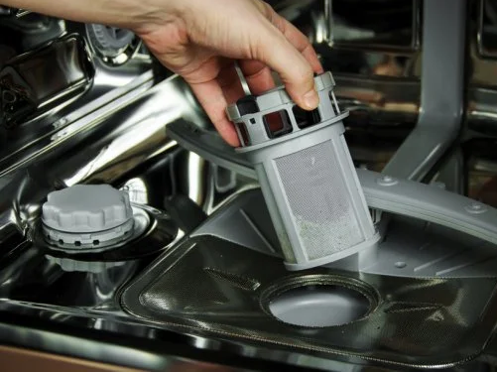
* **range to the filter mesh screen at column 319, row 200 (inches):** 42
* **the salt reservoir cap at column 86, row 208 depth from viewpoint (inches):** 45
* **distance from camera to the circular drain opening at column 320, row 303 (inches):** 44
